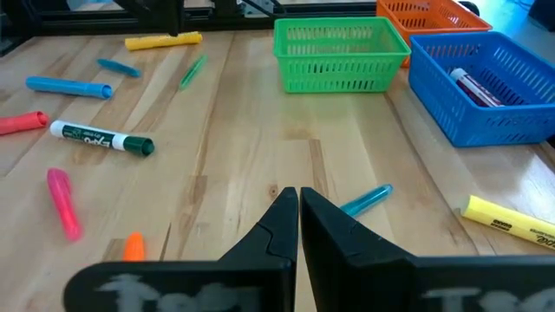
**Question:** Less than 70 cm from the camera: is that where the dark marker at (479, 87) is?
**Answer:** yep

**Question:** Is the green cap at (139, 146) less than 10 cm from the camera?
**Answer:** nope

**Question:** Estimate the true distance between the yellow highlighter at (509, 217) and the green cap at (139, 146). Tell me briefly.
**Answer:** 31.6 cm or so.

